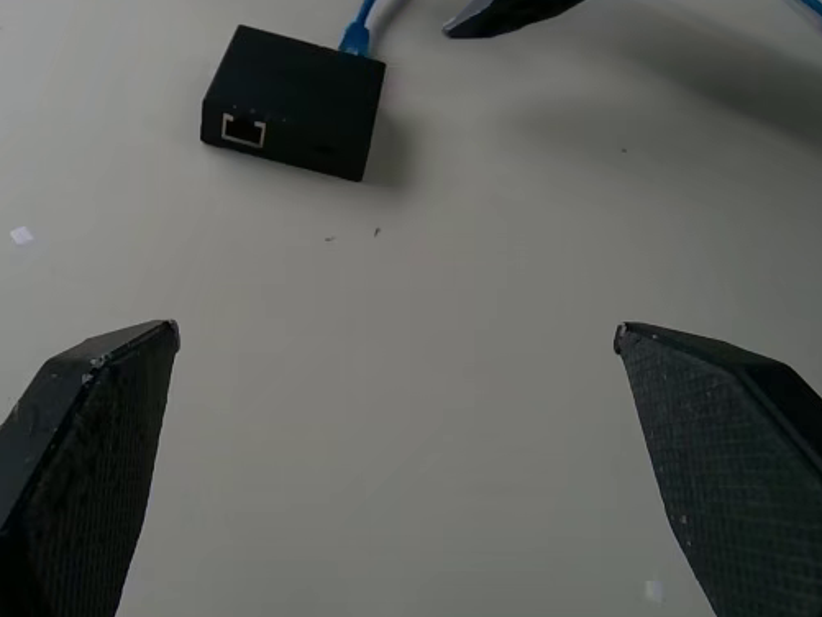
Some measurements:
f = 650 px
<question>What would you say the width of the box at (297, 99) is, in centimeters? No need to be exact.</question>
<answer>6 cm.</answer>
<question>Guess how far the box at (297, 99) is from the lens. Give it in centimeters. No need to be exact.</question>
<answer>22 cm.</answer>
